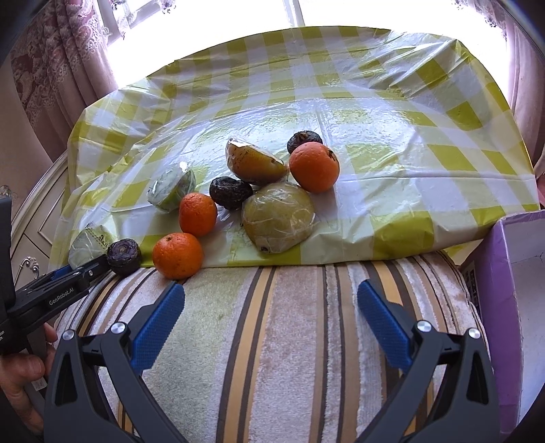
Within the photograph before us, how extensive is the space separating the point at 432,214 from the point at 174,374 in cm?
21.7

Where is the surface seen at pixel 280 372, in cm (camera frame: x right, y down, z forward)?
(0.4, 7.0, 8.2)

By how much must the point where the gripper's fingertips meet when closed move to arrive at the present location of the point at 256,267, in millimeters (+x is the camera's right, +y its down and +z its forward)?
(-12, -5, 25)

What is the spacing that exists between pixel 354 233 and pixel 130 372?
0.507ft

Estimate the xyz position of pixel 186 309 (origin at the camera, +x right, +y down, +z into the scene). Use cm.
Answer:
(-5.6, 5.5, 12.1)

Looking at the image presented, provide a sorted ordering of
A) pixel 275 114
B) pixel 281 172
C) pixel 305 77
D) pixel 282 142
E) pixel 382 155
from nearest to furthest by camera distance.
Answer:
pixel 281 172, pixel 382 155, pixel 282 142, pixel 275 114, pixel 305 77

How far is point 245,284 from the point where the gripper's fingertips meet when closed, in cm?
2.1

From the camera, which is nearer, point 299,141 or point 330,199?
point 330,199

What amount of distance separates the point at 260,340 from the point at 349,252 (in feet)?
0.290

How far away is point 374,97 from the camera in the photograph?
12.24 inches

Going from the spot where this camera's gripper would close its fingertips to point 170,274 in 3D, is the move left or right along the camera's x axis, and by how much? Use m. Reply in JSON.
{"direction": "left", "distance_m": 0.078}

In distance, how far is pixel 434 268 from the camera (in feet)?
0.426

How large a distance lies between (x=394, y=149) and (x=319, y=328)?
0.212 metres

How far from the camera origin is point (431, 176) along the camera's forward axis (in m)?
0.167

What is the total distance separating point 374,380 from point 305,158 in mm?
156

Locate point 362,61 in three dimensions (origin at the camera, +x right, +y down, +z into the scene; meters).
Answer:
(0.227, -0.406, 0.369)

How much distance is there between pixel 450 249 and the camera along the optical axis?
14.0 cm

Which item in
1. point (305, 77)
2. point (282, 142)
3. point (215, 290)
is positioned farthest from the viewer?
point (305, 77)

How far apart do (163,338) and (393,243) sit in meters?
0.161

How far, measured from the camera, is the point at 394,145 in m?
0.208

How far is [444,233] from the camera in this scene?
130mm

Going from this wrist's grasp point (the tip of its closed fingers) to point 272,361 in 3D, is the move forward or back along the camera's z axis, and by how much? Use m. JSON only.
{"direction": "back", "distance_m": 0.042}

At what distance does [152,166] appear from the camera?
0.314m

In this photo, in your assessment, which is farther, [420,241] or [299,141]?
[299,141]

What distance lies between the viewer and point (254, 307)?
0.117 meters

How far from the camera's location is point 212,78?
48.5 cm

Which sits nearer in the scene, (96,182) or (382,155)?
(382,155)
